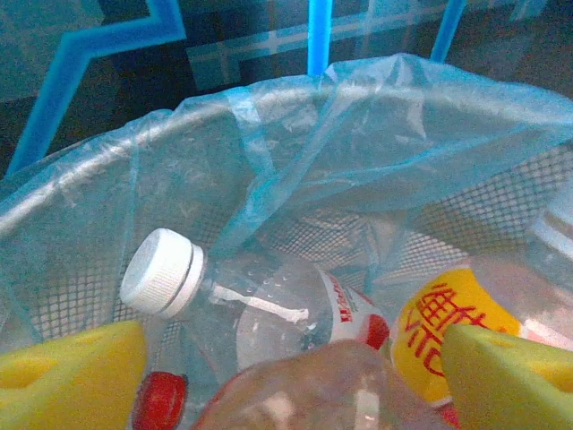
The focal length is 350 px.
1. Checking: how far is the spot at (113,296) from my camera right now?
about 14 centimeters
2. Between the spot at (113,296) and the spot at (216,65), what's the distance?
about 18 centimeters
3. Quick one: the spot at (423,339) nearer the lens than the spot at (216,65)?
yep
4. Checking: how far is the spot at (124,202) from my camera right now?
about 12 centimeters
